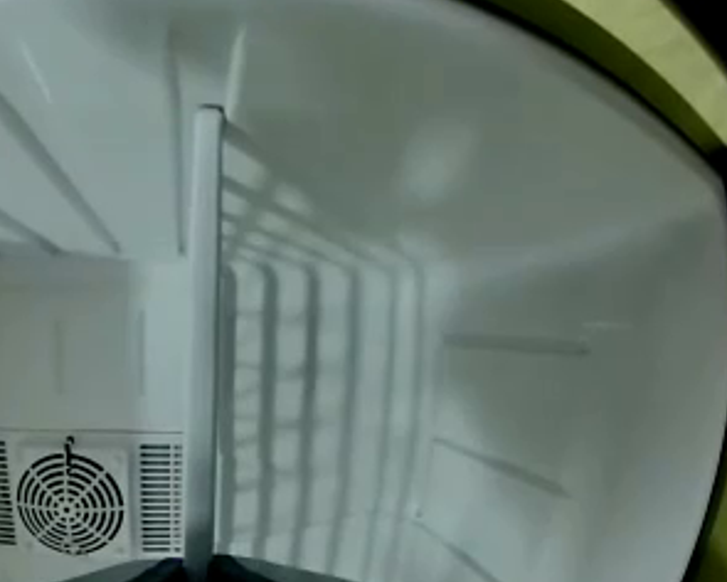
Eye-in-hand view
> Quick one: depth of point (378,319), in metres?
0.263 metres.
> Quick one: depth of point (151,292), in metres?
0.215 metres.
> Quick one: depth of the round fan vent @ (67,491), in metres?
0.167 metres.
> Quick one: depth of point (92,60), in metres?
0.058 metres.
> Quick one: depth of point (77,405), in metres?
0.183 metres.
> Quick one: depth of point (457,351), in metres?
0.245 metres.
